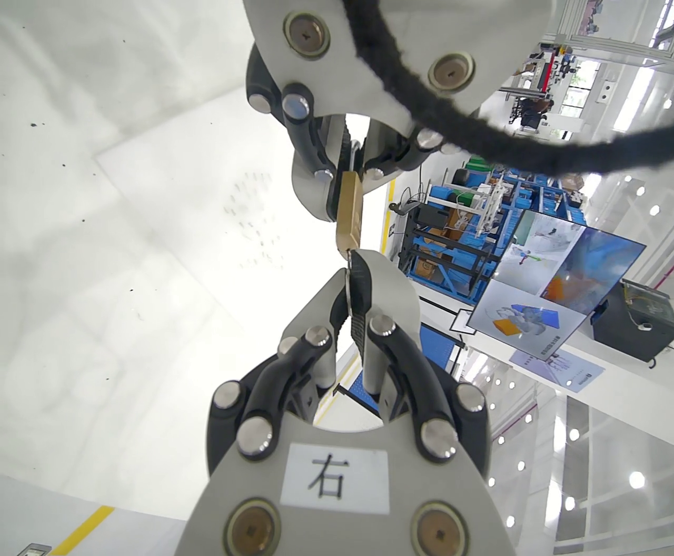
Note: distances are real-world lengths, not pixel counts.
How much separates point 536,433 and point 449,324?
4.960 metres

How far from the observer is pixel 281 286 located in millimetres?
349

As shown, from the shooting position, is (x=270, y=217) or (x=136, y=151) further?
(x=270, y=217)

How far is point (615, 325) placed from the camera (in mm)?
2528

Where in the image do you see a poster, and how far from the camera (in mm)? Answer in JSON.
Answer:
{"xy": [558, 274], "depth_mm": 1841}

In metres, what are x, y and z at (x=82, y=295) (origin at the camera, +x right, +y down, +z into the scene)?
(-0.194, 0.022, 0.170)

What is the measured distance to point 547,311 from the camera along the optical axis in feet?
6.717

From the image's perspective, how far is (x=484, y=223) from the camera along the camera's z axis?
2864 mm

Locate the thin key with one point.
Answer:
[348, 282]

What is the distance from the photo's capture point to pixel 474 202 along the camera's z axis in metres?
3.426

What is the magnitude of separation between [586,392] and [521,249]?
2441 mm

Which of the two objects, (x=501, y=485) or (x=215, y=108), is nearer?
(x=215, y=108)

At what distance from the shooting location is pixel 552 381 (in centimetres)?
302.4

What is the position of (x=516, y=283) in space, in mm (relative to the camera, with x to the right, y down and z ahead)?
(1491, 142, 2090)

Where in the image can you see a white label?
(333, 482)

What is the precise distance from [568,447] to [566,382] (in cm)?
366.2

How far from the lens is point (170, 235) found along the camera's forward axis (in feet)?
0.667

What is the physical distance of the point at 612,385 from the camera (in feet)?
8.402

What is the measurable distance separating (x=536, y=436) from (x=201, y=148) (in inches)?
321.22

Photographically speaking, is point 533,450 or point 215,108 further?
point 533,450
